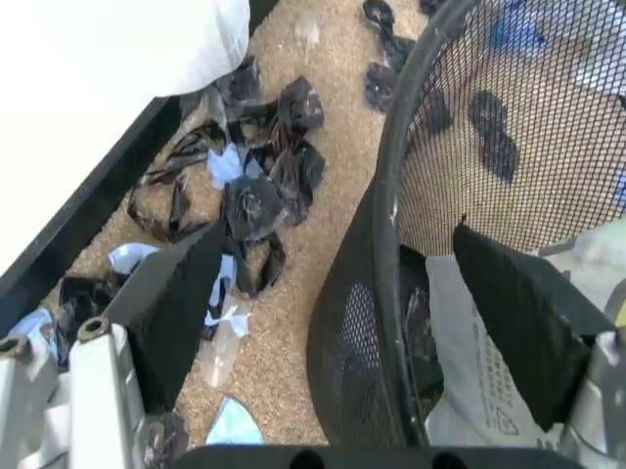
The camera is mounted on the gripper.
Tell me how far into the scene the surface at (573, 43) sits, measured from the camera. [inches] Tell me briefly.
Close to 19.7 inches.
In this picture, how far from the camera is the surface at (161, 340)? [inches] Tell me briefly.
3.4 inches, roughly.
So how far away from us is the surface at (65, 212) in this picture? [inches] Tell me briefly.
About 11.1 inches from the camera.
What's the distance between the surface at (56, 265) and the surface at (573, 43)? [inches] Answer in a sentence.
The distance is about 28.9 inches.
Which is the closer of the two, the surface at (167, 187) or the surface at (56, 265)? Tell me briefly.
The surface at (56, 265), by the look of it.
